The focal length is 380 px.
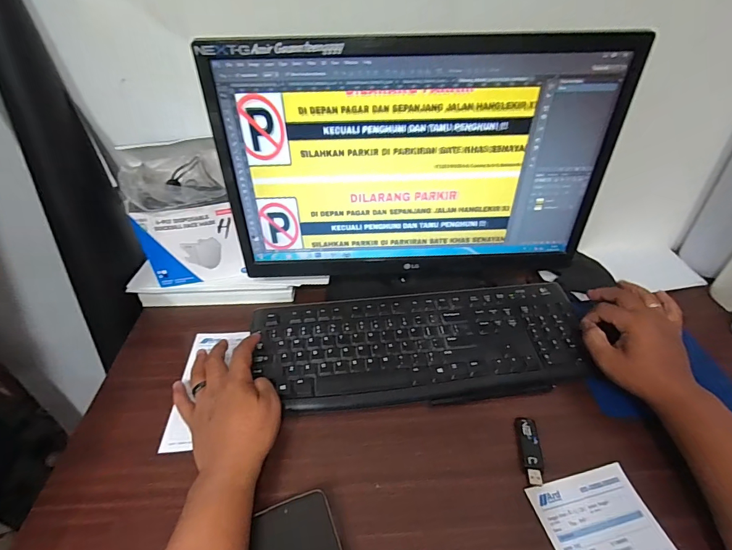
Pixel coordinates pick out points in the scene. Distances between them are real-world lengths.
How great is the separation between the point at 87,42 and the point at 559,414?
687mm

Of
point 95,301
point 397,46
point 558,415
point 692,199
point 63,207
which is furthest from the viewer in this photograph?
point 692,199

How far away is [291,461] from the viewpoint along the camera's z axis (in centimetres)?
39.9

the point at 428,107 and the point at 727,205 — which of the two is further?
the point at 727,205

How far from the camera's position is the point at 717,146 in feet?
1.873

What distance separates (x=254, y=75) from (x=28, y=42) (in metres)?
0.272

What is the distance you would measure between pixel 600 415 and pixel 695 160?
1.504ft

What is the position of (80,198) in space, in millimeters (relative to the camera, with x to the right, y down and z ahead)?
(-371, -100, 493)

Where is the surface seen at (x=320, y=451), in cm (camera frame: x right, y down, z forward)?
(-4.9, 18.9, 40.7)

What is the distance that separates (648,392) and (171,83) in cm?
65.0

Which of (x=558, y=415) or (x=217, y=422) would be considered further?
(x=558, y=415)

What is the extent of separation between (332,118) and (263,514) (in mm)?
392

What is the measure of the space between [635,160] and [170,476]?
86.7cm

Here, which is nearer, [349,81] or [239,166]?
[349,81]

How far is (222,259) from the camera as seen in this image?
0.528 m

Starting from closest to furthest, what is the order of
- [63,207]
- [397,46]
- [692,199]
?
[397,46] < [63,207] < [692,199]

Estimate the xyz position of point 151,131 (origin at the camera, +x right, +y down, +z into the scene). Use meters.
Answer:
(-0.280, -0.186, 0.494)

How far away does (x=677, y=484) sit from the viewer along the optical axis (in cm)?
37.6

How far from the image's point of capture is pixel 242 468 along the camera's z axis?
0.343 metres

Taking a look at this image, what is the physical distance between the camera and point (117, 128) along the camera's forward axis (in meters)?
0.489

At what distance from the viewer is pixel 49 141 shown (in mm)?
452

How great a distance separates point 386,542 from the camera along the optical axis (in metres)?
0.342

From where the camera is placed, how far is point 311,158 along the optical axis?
42.1 centimetres
